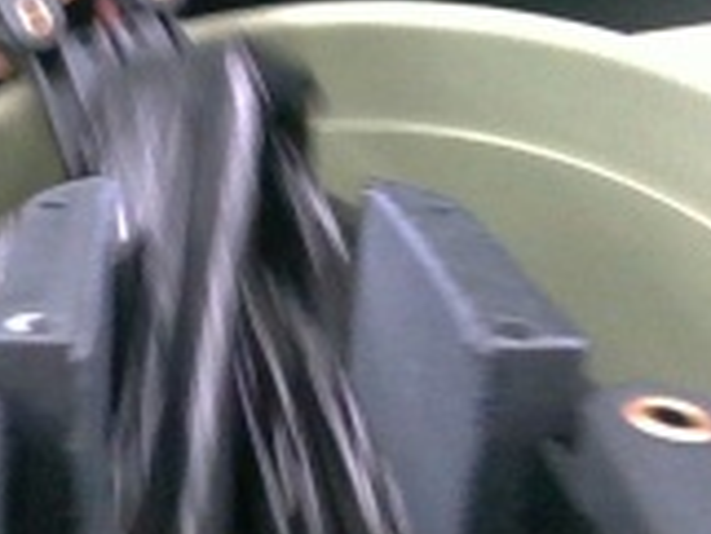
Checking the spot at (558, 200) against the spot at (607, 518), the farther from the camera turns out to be the spot at (558, 200).
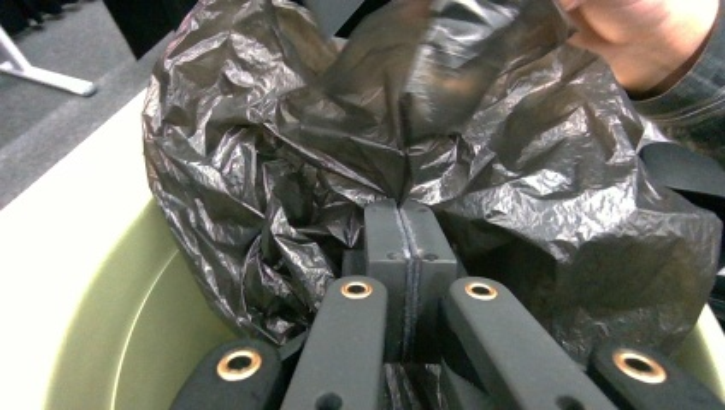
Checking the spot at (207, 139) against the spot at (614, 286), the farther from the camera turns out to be the spot at (207, 139).
